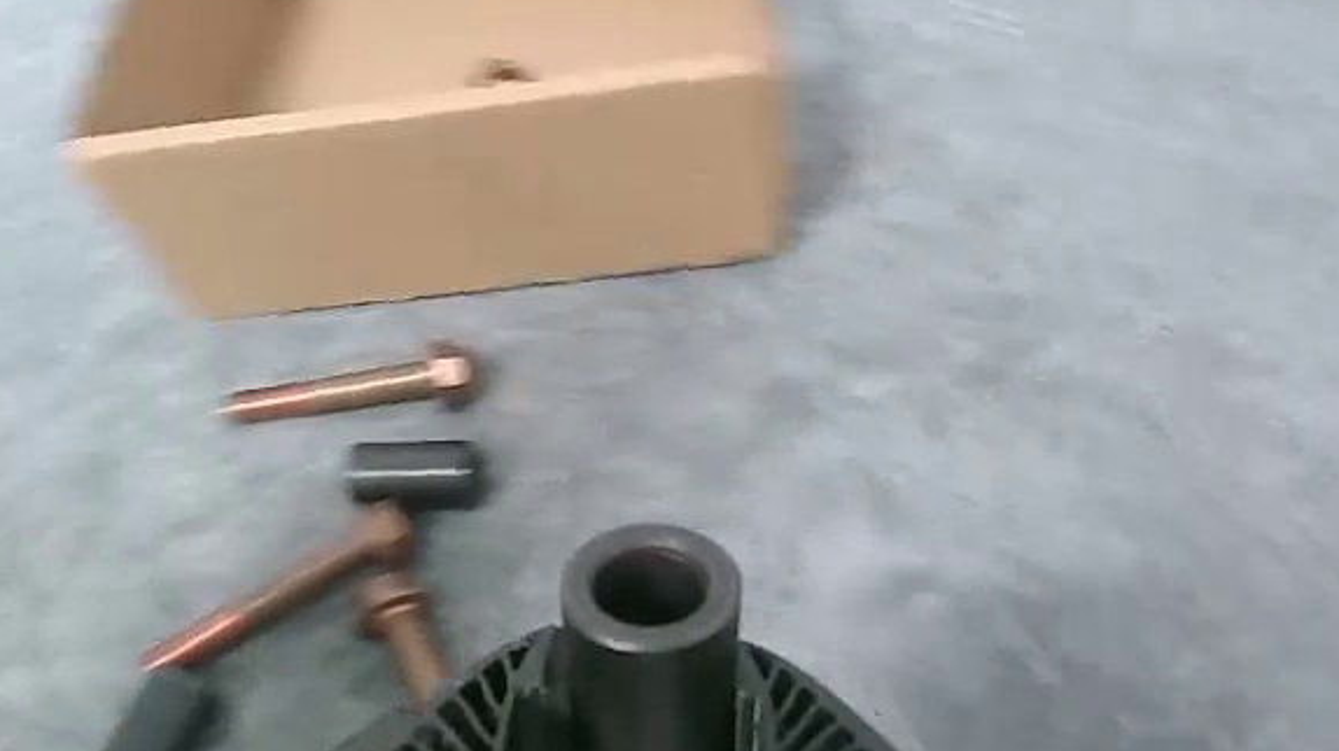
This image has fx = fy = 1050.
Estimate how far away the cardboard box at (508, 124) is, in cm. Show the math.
Physical size ≈ 19.8 cm
Edges: (80, 124), (780, 124)
Apparent size = 780 − 80 = 700 px
Distance from the camera = focal length × physical size ÷ apparent size = 1050 × 19.8 ÷ 700 = 29.7 cm
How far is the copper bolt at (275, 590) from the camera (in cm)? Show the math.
Physical size ≈ 7.4 cm
Edges: (142, 656), (408, 525)
Apparent size = √((408 − 142)² + (656 − 525)²) = 297 px
Distance from the camera = focal length × physical size ÷ apparent size = 1050 × 7.4 ÷ 297 = 26.2 cm
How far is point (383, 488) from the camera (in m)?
0.277
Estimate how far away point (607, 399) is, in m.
0.302
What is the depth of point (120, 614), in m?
0.280
